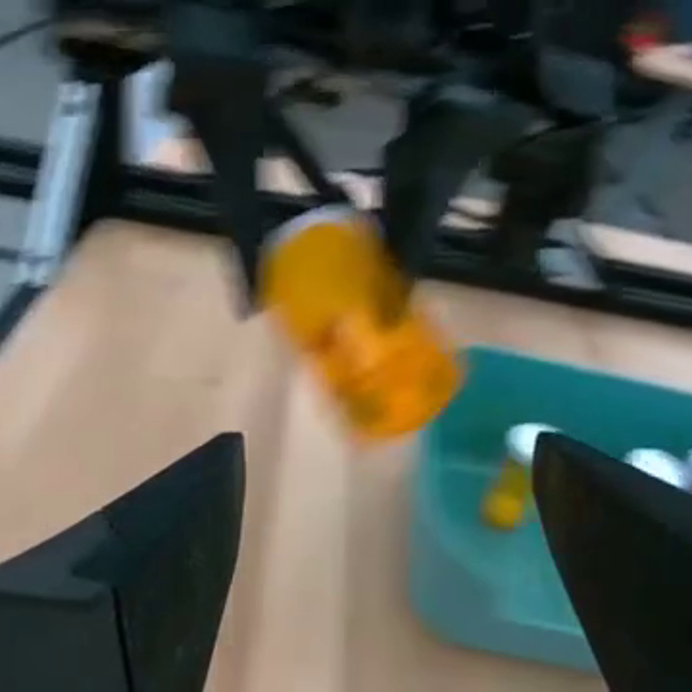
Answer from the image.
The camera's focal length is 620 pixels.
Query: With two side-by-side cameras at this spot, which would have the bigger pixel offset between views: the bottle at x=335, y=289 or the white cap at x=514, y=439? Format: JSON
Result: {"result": "the bottle"}
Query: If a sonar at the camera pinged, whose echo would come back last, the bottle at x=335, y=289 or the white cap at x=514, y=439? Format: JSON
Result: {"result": "the white cap"}
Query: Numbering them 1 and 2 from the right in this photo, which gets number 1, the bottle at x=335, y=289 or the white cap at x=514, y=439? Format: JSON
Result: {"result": "the white cap"}
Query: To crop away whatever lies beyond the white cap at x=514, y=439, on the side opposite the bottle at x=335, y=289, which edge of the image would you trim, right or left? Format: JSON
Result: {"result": "right"}
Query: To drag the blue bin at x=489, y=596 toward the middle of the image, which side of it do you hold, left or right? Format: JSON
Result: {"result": "left"}
